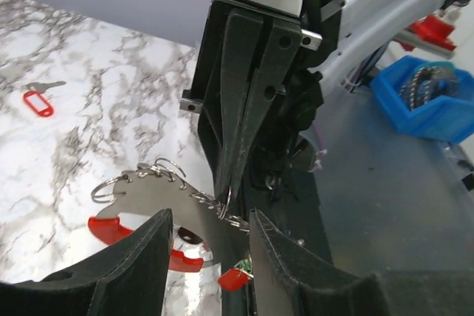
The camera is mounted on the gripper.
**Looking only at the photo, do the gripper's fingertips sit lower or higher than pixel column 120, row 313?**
higher

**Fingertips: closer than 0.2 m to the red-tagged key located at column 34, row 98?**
no

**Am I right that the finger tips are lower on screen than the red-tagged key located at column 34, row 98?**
yes

